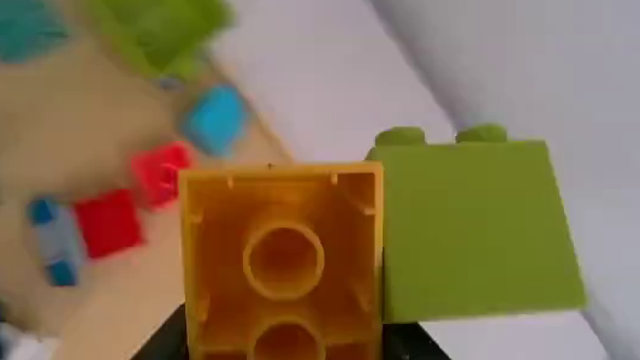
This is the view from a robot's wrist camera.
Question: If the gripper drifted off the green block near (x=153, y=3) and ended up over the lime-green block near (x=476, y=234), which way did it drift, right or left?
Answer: right

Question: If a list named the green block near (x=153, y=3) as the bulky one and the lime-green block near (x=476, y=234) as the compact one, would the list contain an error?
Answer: no

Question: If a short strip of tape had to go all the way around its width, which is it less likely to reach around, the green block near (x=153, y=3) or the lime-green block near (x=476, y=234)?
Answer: the green block

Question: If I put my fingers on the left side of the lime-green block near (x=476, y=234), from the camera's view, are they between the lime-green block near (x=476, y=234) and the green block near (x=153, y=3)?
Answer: yes

